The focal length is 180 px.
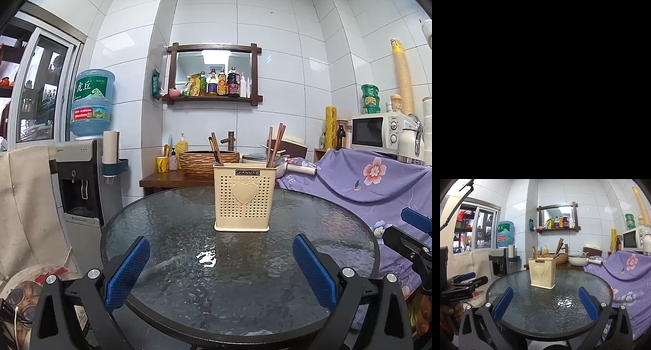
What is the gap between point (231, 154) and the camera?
3.360ft

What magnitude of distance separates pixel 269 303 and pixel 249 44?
1.69 meters

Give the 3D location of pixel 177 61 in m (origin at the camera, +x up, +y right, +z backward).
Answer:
(0.975, -0.335, -1.270)

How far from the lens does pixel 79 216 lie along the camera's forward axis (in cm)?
76.6

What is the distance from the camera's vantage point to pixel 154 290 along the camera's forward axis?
0.21 meters

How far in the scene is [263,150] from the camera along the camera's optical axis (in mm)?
1394

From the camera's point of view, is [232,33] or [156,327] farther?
[232,33]

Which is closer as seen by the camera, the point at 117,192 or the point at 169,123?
the point at 117,192

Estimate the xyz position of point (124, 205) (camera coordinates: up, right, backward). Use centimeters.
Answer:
(-19.3, -60.9, -105.8)

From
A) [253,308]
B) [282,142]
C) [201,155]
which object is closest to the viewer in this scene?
[253,308]

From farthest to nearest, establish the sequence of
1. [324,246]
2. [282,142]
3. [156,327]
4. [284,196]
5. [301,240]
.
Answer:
1. [282,142]
2. [284,196]
3. [324,246]
4. [156,327]
5. [301,240]

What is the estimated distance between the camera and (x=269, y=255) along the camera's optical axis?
0.31 meters

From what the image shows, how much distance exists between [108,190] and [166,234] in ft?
2.30

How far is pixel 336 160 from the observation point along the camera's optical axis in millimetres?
1014

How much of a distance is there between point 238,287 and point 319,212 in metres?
0.42

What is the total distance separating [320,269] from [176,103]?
1.46 m

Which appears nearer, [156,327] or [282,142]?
[156,327]

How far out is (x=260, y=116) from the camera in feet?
4.42

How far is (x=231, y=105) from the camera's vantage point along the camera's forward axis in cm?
133.6

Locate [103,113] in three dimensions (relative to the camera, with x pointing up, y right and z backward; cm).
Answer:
(35.3, -62.3, -80.8)

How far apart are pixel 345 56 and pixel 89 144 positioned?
1.91 m

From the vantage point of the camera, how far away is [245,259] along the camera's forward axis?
300 mm

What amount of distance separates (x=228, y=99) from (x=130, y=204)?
3.480 ft
